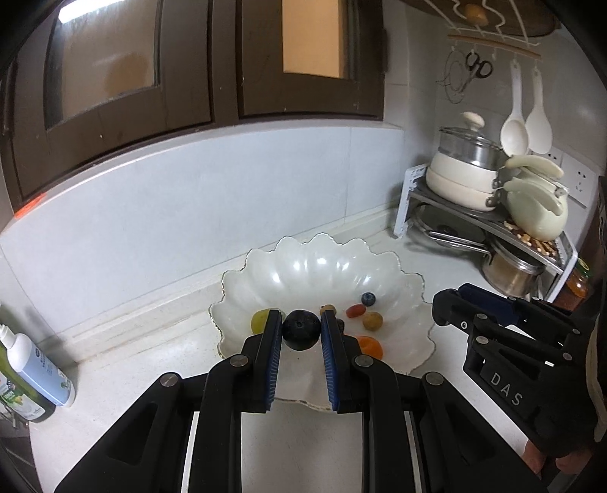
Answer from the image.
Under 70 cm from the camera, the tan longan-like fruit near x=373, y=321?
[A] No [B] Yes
[B] Yes
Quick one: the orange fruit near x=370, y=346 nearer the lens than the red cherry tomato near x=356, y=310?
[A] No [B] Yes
[B] Yes
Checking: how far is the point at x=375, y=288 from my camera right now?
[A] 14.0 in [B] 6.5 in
[A] 14.0 in
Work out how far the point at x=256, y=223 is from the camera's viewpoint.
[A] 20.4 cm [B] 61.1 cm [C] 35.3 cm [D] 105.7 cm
[C] 35.3 cm
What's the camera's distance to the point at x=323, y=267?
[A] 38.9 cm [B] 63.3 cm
[A] 38.9 cm
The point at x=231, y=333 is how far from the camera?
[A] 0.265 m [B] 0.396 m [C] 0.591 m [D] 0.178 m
[A] 0.265 m
